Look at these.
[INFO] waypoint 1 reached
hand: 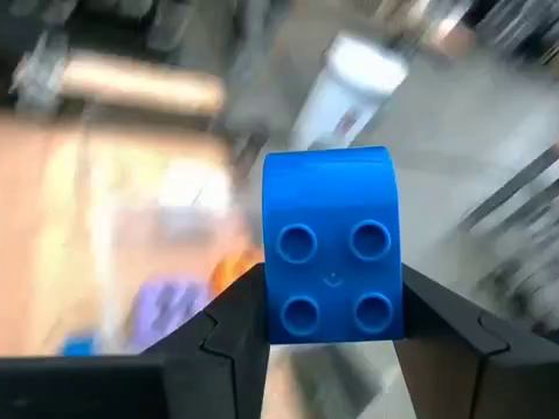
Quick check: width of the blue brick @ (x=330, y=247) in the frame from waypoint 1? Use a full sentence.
To grasp the blue brick @ (x=330, y=247) in the frame from waypoint 1, the gripper must open about 31 mm.
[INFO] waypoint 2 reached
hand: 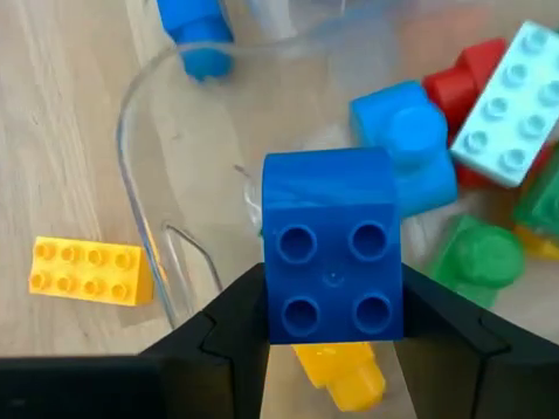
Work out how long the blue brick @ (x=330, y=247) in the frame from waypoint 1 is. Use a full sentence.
The maximum extent of the blue brick @ (x=330, y=247) in the frame from waypoint 1 is roughly 45 mm.
